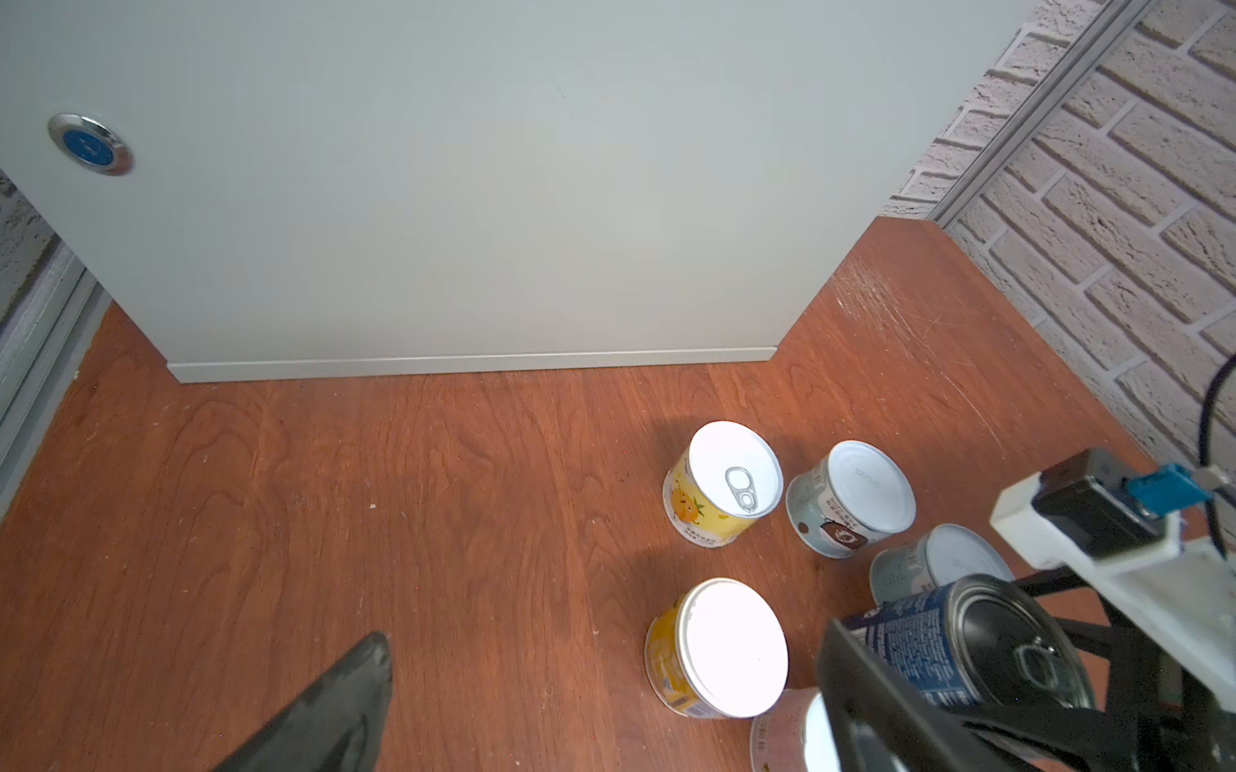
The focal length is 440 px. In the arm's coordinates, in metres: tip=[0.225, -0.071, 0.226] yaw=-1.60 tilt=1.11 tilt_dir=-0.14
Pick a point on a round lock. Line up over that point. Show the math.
Round lock: at (91, 143)
Spot straight below the gripper: (527, 712)
Error right in the image: about -0.234 m
Error up in the image: about 0.198 m
Image right, in the arm's axes = (cos(yaw), sin(yaw)) = (cos(-1.60), sin(-1.60)) = (-0.029, -1.000)
Image up, in the arm's axes = (-sin(yaw), cos(yaw)) = (1.000, -0.029)
Move = error right * image right + error up * image up = -0.234 * (-0.029, -1.000) + 0.198 * (1.000, -0.029) = (0.205, 0.228) m
New position = tip + move = (0.225, -0.071) + (0.205, 0.228) = (0.430, 0.157) m
Distance to move = sqrt(0.205^2 + 0.228^2) = 0.307 m
Already lined up (within 0.02 m)? 0.307 >= 0.02, so no
